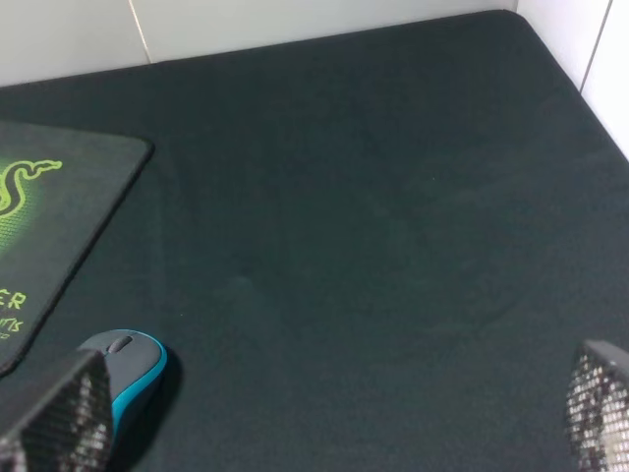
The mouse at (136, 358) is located 28.7 centimeters from the end effector's fingertips.
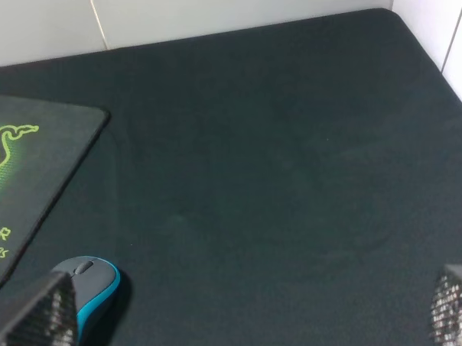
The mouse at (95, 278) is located 28.8 centimeters from the end effector's fingertips.
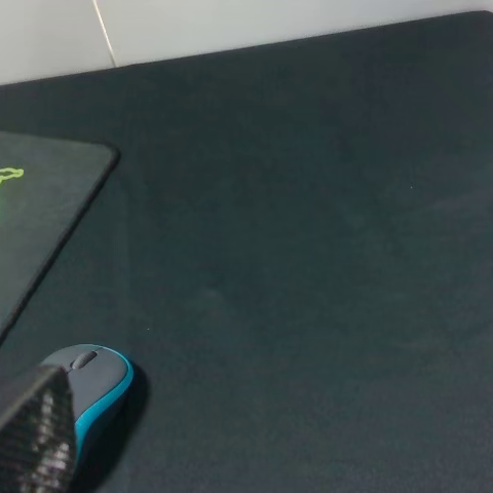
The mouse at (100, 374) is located 28.8 centimeters from the end effector's fingertips.
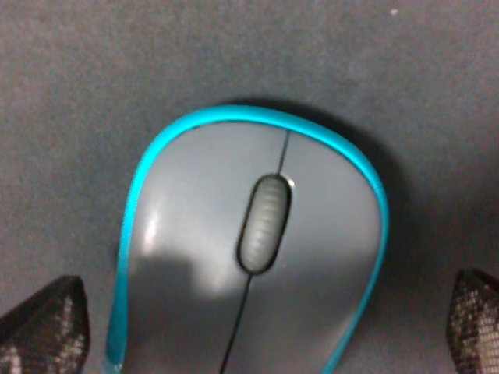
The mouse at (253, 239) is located 3.2 centimeters from the end effector's fingertips.
